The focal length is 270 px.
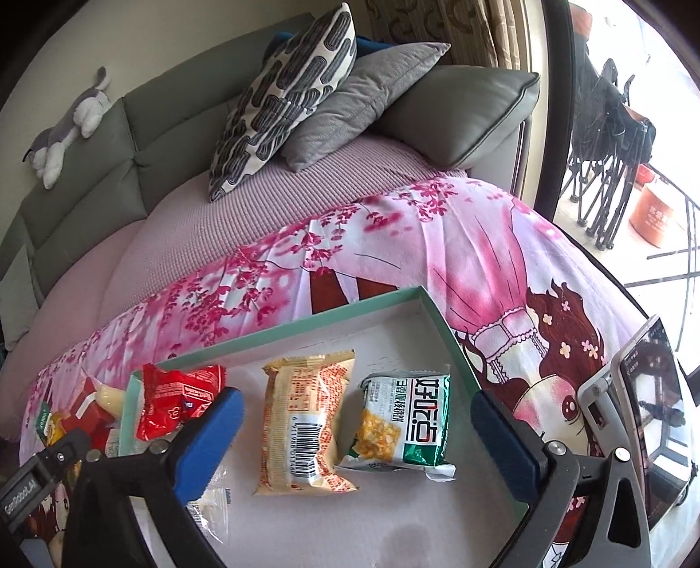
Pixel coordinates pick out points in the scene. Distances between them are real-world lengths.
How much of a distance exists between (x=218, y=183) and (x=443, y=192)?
1.274 ft

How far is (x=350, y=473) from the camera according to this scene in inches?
5.57

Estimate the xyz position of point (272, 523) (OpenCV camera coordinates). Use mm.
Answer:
(-53, 155, 121)

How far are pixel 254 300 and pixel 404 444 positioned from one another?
0.673ft

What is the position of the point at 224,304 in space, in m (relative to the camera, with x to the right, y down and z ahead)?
(-0.139, 0.020, 0.279)

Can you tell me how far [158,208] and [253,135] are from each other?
478 millimetres

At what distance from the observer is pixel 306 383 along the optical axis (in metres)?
0.15

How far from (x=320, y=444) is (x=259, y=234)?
1.000 ft

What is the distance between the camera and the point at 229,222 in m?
0.40

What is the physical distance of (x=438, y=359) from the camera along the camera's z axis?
180 mm

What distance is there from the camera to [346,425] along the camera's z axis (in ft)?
0.53

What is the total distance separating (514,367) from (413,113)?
0.47 metres

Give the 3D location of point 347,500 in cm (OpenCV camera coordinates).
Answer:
(-0.2, 13.2, 12.8)

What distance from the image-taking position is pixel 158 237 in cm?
44.2

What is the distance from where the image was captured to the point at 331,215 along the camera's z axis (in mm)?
350

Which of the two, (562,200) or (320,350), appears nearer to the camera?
(320,350)

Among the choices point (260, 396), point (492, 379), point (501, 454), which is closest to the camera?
point (501, 454)

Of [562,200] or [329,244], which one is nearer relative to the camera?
[329,244]

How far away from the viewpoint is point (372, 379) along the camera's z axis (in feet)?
0.53

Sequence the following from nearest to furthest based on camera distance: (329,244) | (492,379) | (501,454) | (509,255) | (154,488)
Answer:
1. (154,488)
2. (501,454)
3. (492,379)
4. (509,255)
5. (329,244)

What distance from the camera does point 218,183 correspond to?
44.1 cm

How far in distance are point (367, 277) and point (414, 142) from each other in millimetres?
335

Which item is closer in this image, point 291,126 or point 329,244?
point 329,244
